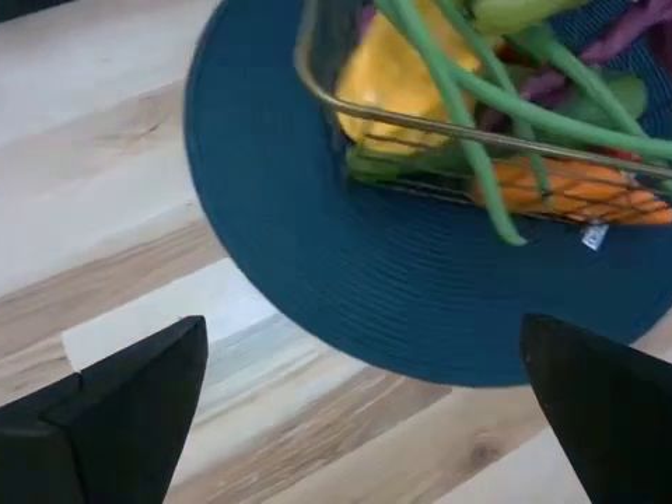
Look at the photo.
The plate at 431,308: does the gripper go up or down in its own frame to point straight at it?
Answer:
down
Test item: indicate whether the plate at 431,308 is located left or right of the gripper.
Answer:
right
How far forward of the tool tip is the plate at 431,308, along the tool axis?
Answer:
around 0.152 m
